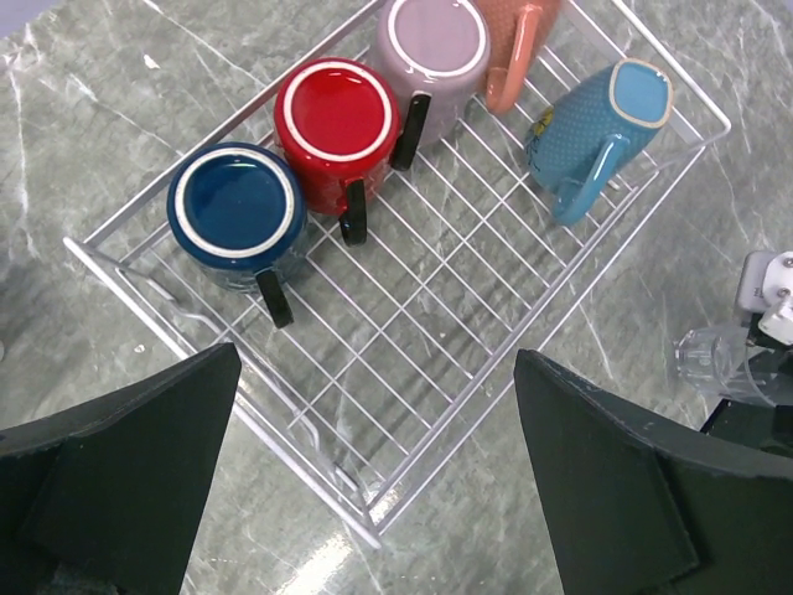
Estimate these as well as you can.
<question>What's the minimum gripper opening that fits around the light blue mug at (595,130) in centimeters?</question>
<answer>About 7.3 centimeters</answer>
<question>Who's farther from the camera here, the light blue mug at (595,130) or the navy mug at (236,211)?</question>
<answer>The light blue mug</answer>
